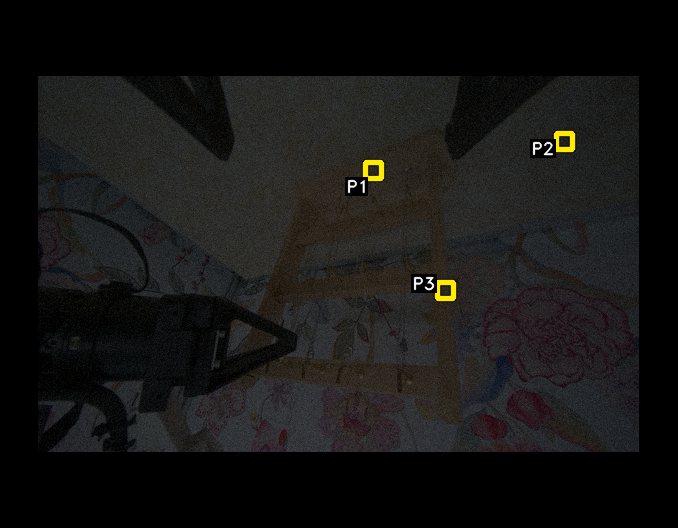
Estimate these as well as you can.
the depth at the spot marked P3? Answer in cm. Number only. 18
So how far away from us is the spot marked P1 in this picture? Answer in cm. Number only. 31
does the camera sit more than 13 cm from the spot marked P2 yes
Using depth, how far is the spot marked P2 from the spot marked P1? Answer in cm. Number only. 22
